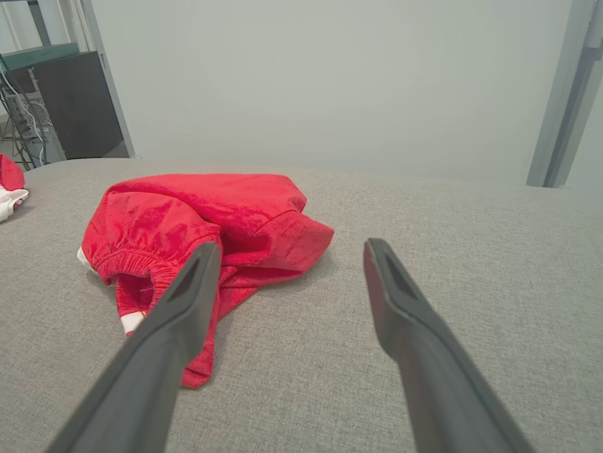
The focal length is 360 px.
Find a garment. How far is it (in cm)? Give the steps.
Pixel: (200, 219)
Edge pixels: (122, 324), (259, 174)
Apparent size = sqrt((259 - 122)^2 + (324 - 174)^2) = 203 px
Physical size: about 14.8 cm
Distance from the camera = focal length * physical size / apparent size = 360 * 14.8 / 203 = 26.2 cm
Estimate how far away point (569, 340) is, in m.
0.217
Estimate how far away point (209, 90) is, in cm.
79.4
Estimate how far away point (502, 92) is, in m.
0.613
